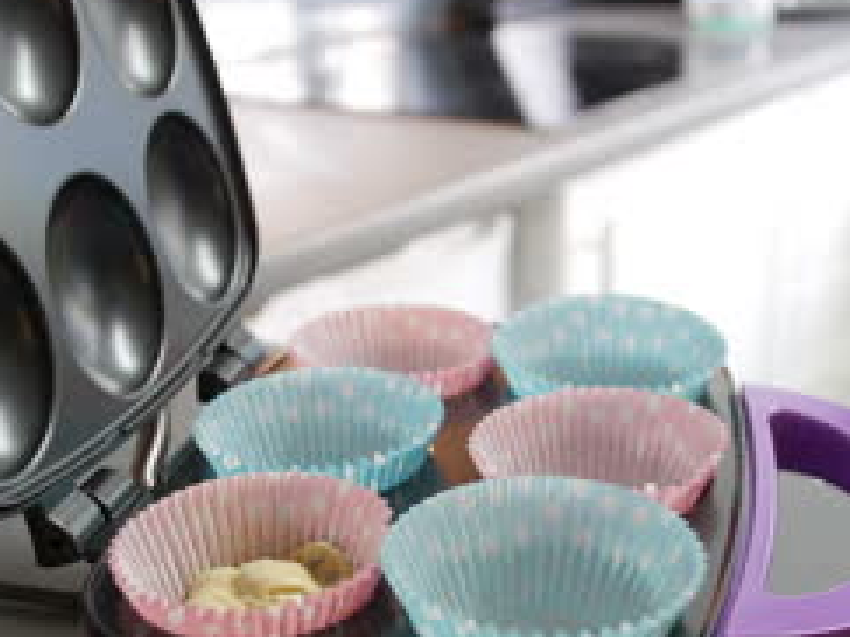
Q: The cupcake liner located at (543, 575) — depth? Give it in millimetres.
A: 465 millimetres.
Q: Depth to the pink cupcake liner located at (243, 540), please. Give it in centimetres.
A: 47.7 centimetres.
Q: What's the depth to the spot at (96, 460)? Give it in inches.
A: 19.4 inches.
